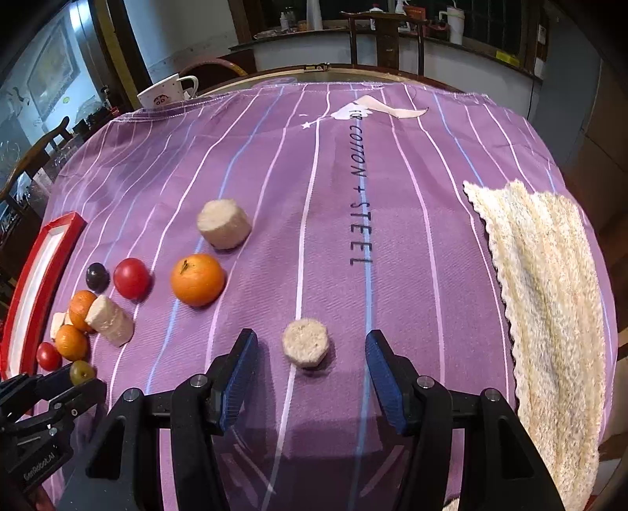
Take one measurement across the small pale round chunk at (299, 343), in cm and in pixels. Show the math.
Physical size ~ 2.1 cm
Edges: (282, 343), (329, 343)
Size in pixels = 329 - 282 = 47 px
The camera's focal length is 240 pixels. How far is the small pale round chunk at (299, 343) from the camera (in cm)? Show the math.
Depth = focal length * physical size / size in pixels = 240 * 2.1 / 47 = 10.7 cm
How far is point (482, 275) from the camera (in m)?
0.130
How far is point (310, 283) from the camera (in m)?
0.144
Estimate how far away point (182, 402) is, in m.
0.060
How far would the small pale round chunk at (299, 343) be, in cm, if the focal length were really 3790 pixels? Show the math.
Depth = focal length * physical size / size in pixels = 3790 * 2.1 / 47 = 169.3 cm
